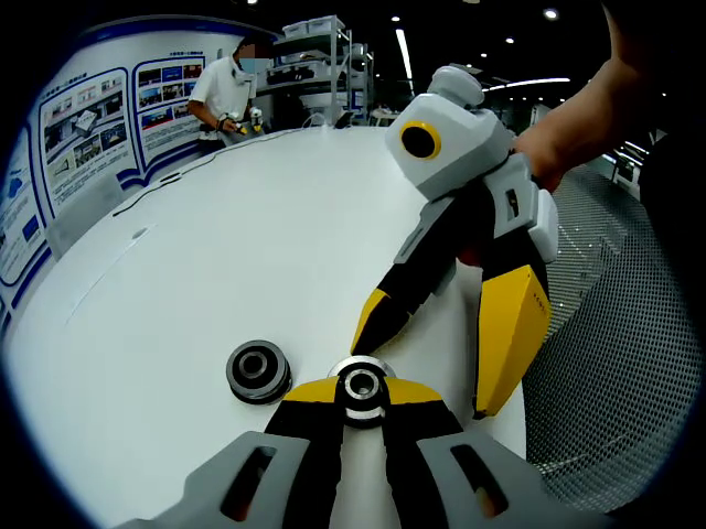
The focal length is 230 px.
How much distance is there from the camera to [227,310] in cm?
18.6

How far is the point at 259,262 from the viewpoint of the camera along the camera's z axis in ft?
0.784

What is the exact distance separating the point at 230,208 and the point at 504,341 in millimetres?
420

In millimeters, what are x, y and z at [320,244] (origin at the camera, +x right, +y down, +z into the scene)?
(-43, -31, 265)

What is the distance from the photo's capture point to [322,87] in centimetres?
211.6

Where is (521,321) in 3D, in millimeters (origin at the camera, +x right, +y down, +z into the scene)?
(61, 19, 71)

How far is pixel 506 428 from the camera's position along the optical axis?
4.13 inches

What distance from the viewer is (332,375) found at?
0.415ft

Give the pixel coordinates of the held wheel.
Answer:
(362, 384)

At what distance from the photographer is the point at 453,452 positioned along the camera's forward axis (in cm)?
5.0

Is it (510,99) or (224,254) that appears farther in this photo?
(510,99)

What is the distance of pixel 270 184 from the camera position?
17.26 inches

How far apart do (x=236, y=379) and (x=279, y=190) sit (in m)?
0.373

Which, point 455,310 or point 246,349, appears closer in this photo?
point 246,349

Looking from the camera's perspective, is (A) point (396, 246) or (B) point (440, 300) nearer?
(B) point (440, 300)

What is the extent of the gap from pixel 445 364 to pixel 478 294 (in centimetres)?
8.6

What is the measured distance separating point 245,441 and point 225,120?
1.578m

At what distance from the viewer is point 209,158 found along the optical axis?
843mm
